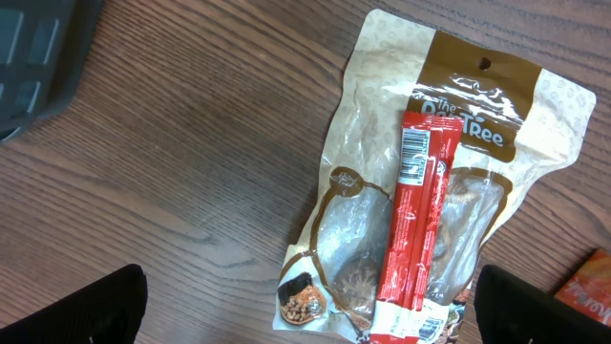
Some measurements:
Work out which of the point at (221, 80) and the point at (48, 244) is closer to the camera. Answer: the point at (221, 80)
Which is the more faraway one, the point at (242, 245) or the point at (341, 48)? Answer: the point at (242, 245)
depth from camera for the point at (464, 82)
Use millimeters. Answer: approx. 185mm
